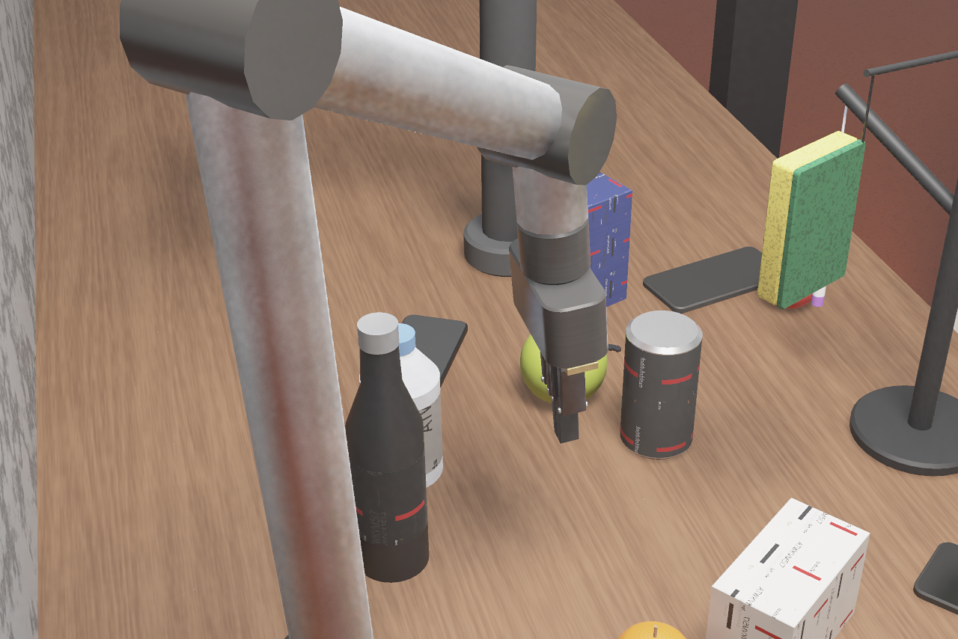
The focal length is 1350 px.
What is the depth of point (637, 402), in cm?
118.1
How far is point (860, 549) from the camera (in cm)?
99.8
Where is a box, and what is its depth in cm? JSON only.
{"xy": [791, 579], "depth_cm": 96.4}
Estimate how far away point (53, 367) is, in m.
1.34
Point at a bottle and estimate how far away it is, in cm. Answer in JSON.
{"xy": [387, 459], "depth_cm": 101.4}
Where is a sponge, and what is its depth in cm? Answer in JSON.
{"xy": [810, 218], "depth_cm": 96.1}
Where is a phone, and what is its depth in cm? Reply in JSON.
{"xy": [707, 280], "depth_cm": 144.6}
